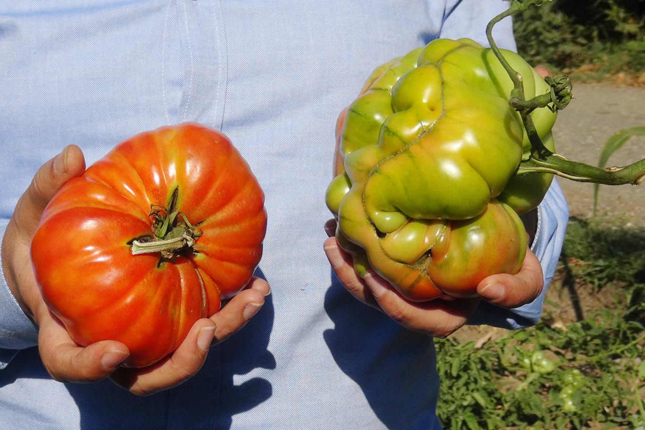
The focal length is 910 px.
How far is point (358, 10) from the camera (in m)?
0.632
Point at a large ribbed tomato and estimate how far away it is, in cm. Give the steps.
Location: (151, 241)
Endpoints: (62, 320), (240, 155)
Size in the image = √((240 − 62)² + (320 − 155)²) = 243 px
Real size ≈ 13.5 cm
Depth = focal length × real size ÷ size in the image = 910 × 13.5 ÷ 243 = 50.6 cm
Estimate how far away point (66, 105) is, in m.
0.584
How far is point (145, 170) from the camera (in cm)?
51.0
